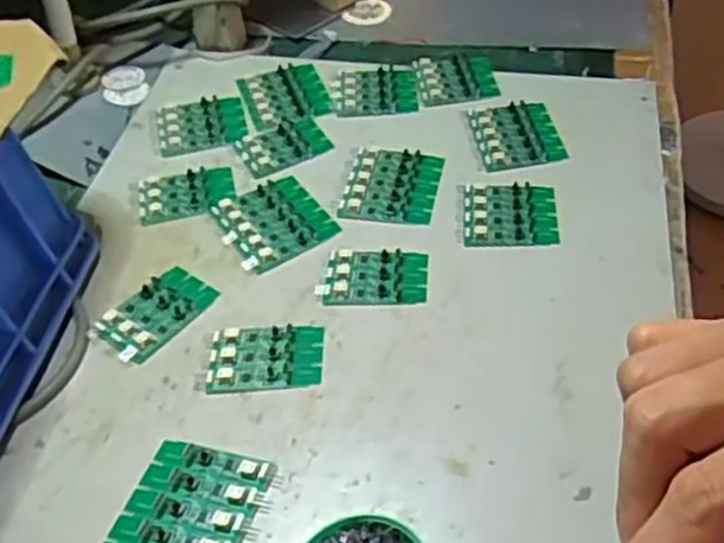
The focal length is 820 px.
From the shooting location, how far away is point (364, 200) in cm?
56.3

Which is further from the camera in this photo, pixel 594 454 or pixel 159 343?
pixel 159 343

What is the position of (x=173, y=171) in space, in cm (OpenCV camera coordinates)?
(-12.8, -7.1, 59.8)

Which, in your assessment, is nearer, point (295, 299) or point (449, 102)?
point (295, 299)

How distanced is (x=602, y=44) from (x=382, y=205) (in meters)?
0.27

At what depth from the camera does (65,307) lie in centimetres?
51.9

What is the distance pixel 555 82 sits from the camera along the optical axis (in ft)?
2.10

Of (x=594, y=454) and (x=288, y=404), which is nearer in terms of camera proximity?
(x=594, y=454)

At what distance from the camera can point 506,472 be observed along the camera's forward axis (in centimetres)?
42.0

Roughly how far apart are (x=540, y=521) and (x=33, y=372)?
0.946ft

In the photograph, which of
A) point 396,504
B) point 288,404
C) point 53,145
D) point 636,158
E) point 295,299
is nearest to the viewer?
point 396,504

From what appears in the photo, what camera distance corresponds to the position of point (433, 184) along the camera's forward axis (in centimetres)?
57.2

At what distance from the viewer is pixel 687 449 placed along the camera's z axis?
0.636 ft

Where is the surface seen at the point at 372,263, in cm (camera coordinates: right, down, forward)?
(0.9, -0.5, 52.2)

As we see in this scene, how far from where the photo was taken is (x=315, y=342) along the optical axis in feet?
1.61

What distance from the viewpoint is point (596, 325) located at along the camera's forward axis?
0.47 m

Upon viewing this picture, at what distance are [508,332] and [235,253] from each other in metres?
0.18

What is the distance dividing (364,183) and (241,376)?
0.546 feet

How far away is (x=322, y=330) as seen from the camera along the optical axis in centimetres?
49.6

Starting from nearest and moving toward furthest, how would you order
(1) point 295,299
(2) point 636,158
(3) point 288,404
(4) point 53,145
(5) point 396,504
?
(5) point 396,504, (3) point 288,404, (1) point 295,299, (2) point 636,158, (4) point 53,145

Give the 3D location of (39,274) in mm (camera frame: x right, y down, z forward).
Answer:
(-178, 0, 500)

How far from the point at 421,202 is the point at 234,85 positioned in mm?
201

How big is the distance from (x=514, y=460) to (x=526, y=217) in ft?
0.59
